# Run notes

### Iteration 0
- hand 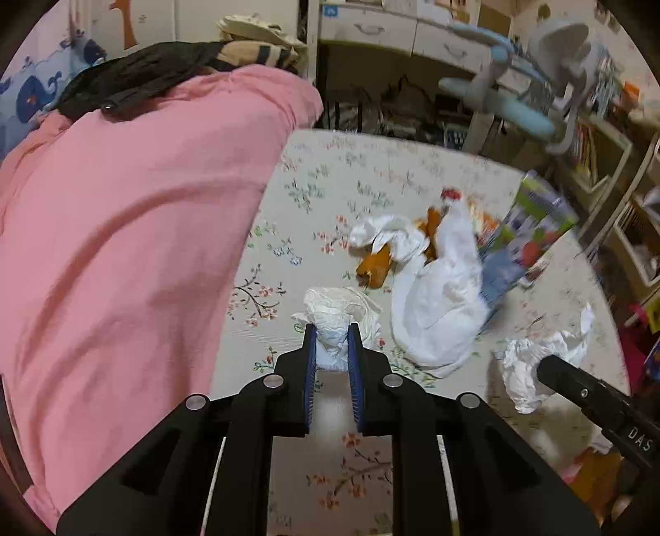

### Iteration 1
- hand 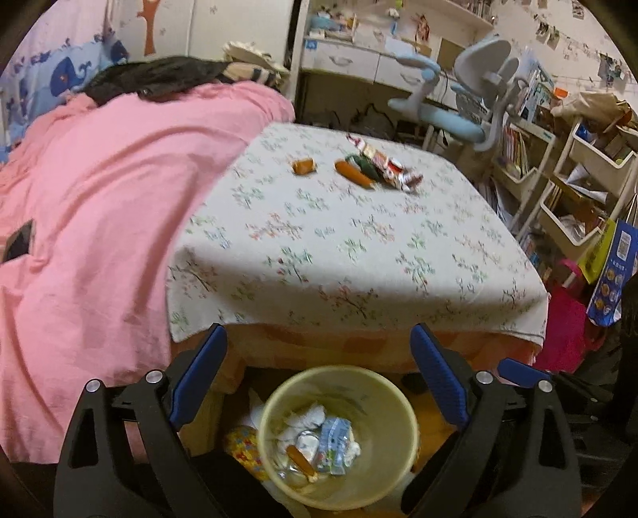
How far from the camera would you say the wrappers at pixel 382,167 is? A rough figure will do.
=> roughly 38 centimeters
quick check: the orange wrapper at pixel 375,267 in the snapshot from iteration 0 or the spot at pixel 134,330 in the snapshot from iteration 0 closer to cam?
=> the spot at pixel 134,330 in the snapshot from iteration 0
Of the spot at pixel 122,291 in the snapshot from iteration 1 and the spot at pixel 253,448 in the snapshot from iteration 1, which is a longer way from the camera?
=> the spot at pixel 253,448 in the snapshot from iteration 1
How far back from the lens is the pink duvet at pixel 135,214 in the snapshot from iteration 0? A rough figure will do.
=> roughly 16 centimeters
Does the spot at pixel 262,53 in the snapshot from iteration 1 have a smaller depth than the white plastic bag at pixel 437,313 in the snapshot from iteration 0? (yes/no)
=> no
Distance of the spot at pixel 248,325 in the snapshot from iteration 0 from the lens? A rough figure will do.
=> roughly 18 centimeters
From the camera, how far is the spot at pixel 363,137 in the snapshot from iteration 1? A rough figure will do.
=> roughly 59 centimeters
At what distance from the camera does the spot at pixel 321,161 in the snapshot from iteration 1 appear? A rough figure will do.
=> roughly 42 centimeters
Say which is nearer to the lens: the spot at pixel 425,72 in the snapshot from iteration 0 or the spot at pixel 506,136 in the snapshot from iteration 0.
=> the spot at pixel 506,136 in the snapshot from iteration 0
